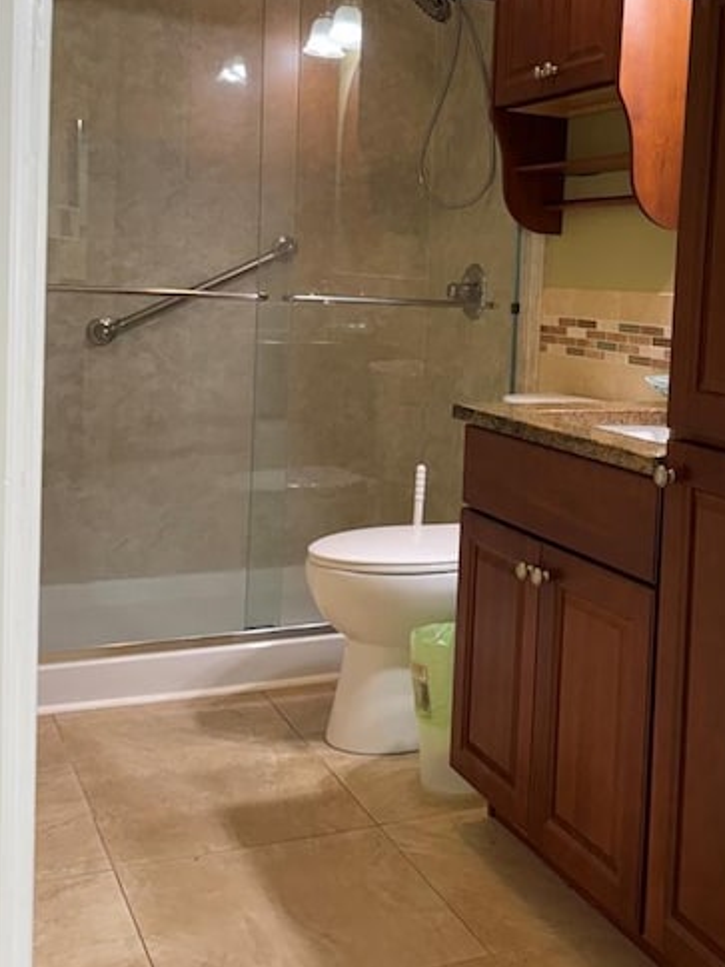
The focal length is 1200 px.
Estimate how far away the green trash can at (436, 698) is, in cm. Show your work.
Endpoints: (430, 624), (446, 796)
Physical size ~ 37.1 cm
Size in pixels = sqrt((446 - 430)**2 + (796 - 624)**2) = 173 px
Distance = focal length * physical size / size in pixels = 1200 * 37.1 / 173 = 257.3 cm
